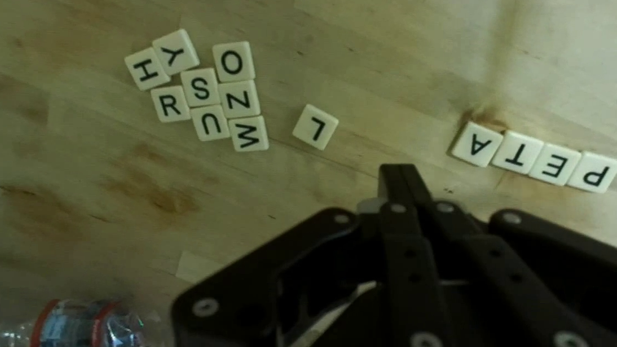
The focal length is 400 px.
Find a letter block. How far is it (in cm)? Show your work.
Pixel: (519, 153)
Edge pixels: (508, 170), (526, 135)
Size in pixels = √((526 − 508)² + (170 − 135)²) = 39 px
True size ≈ 1.9 cm
Distance from the camera = focal length × true size ÷ size in pixels = 400 × 1.9 ÷ 39 = 19.5 cm
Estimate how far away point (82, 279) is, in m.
0.28
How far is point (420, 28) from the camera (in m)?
0.18
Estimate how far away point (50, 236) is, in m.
0.27
